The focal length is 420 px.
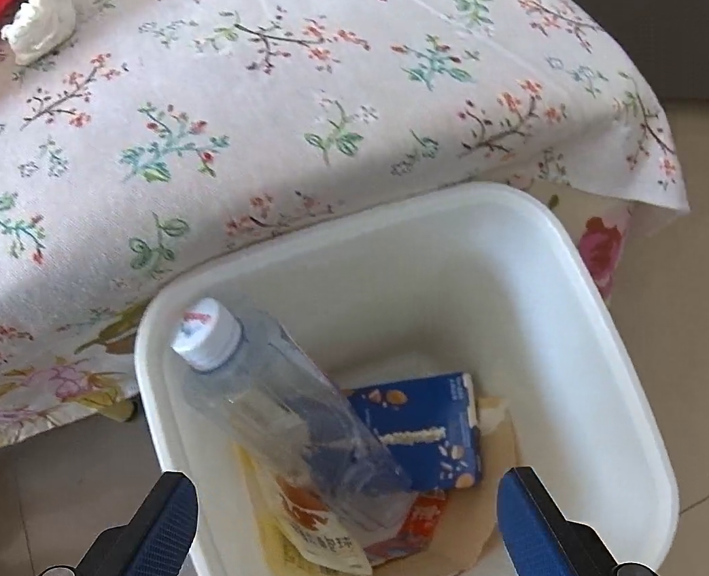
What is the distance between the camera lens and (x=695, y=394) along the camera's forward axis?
1.514 ft

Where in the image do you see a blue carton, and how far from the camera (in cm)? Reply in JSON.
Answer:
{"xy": [425, 430], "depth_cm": 36.3}

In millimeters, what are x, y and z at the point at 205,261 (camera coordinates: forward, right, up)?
(205, -65, 12)

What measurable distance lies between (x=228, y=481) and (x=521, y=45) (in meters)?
0.293

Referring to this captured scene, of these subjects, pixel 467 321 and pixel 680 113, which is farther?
pixel 680 113

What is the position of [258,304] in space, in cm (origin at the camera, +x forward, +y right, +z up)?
(24.5, -4.9, -0.8)

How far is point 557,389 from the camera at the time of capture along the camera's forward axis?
0.266 meters

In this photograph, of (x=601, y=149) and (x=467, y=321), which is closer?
(x=601, y=149)

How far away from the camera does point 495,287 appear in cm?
29.0

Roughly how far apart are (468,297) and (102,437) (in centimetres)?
38.1

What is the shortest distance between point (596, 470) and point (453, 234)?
160 mm

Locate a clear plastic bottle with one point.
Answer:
(282,416)

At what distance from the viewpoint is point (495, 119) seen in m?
0.205

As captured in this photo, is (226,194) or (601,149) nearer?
(226,194)

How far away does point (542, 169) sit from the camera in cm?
24.3

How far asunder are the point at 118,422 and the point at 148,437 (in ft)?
0.123

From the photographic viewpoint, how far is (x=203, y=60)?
8.31 inches

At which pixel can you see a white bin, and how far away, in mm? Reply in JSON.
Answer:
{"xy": [610, 355], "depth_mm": 216}

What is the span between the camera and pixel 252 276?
0.226 metres

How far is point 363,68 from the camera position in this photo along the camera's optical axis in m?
0.211
